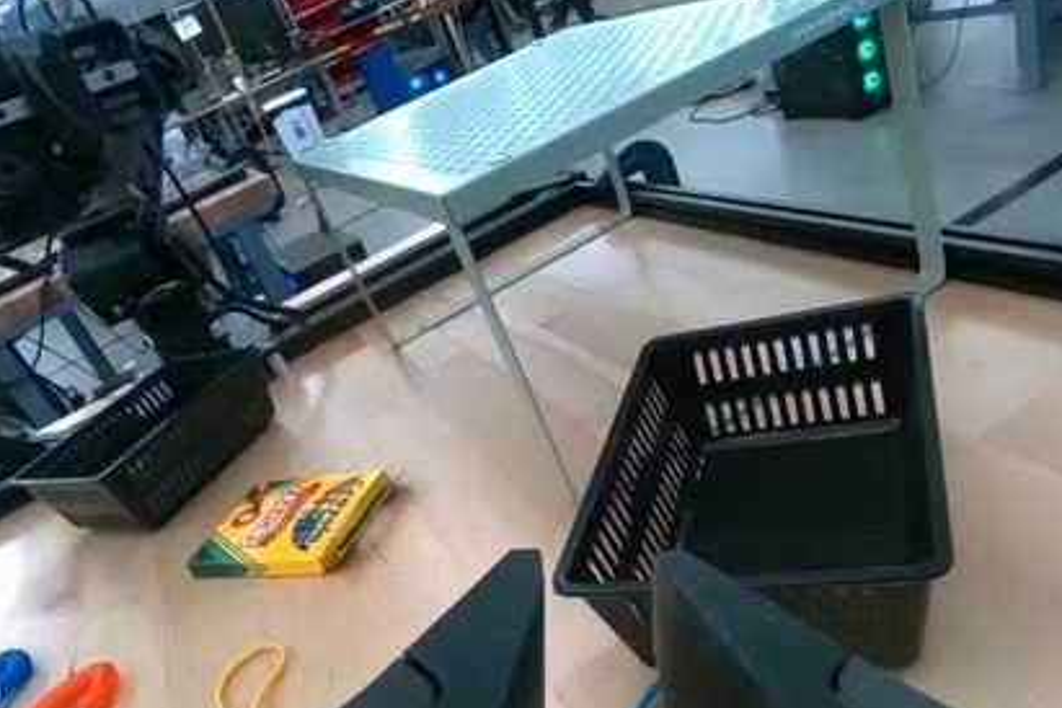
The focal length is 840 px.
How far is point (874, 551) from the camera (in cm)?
29.2
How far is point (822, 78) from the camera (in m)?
3.363
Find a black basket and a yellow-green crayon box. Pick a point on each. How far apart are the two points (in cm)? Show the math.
Black basket: pixel (122, 474), depth ≈ 51.1 cm
Yellow-green crayon box: pixel (288, 531), depth ≈ 44.3 cm
Difference in the image plane ≈ 12.4 cm
Depth difference = 51.1 - 44.3 = 6.8 cm
Distance = √(difference in the image plane² + depth difference²) = √(12.4² + 6.8²) = 14.1 cm
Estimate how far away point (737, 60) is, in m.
0.335
